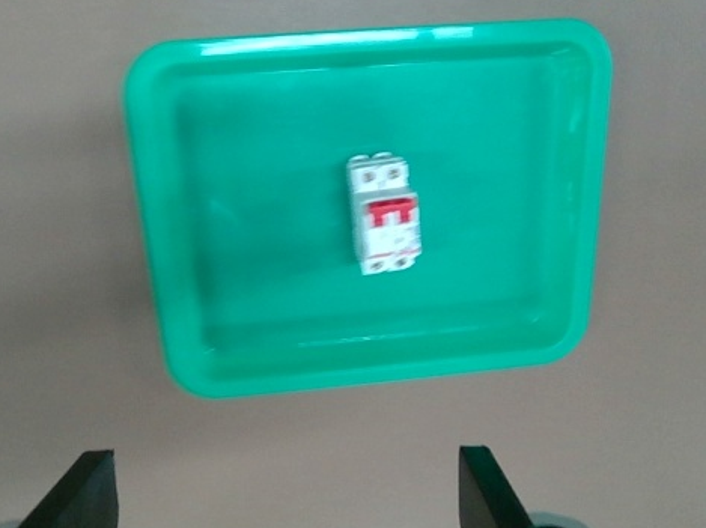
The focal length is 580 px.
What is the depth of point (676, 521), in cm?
57.8
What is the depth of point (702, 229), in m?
0.477
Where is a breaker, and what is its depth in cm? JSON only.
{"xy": [384, 202], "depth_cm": 37.3}
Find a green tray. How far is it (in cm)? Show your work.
Location: (247, 127)
Edge pixels: (143, 222), (600, 194)
Size in pixels = √((600 - 143)² + (222 - 194)²) = 458 px
Actual size ≈ 33.2 cm
Distance = focal length × actual size / size in pixels = 580 × 33.2 / 458 = 42.0 cm
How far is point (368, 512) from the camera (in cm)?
53.7
